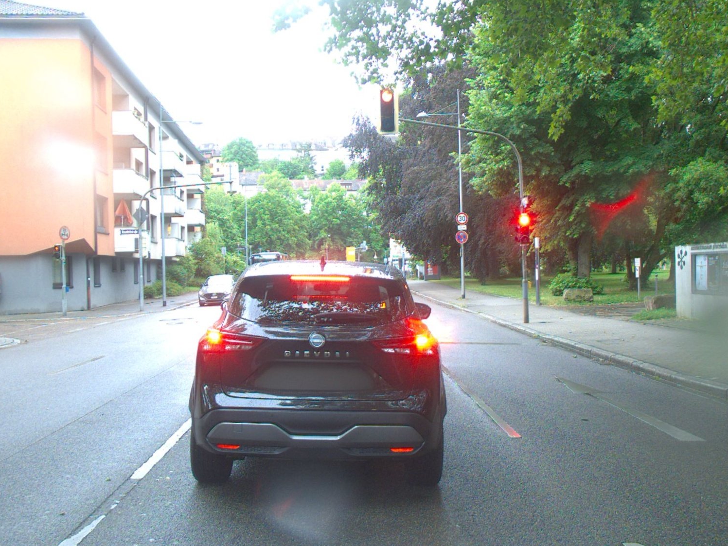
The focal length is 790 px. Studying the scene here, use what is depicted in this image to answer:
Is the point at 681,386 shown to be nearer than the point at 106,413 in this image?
No

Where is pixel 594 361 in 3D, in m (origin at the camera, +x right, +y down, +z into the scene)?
(4.17, 1.53, 14.27)

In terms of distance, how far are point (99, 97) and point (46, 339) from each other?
65.1 ft

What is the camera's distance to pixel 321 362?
200 inches

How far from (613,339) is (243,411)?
1327 centimetres

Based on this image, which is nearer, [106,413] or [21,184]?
[106,413]

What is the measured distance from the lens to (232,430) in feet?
16.4

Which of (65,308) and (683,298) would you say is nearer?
(683,298)

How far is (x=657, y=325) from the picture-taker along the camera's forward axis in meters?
19.6

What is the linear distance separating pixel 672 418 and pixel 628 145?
28.5 m

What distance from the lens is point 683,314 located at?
68.1ft

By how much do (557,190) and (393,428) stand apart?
3076 centimetres

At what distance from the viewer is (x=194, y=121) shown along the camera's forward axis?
39.0 metres

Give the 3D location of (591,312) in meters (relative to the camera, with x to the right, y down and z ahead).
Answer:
(7.59, 1.26, 26.33)

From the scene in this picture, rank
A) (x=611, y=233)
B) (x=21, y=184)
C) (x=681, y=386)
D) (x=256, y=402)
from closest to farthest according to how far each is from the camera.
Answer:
(x=256, y=402), (x=681, y=386), (x=21, y=184), (x=611, y=233)

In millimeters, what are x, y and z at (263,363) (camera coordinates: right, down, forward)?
(-671, 573, 5229)

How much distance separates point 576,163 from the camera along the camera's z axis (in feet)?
109

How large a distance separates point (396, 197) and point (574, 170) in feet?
86.4

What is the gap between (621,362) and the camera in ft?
46.2

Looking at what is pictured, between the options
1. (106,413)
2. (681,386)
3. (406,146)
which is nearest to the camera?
(106,413)

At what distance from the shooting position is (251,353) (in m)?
5.09

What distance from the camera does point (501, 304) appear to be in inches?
1295

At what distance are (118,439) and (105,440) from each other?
0.50ft
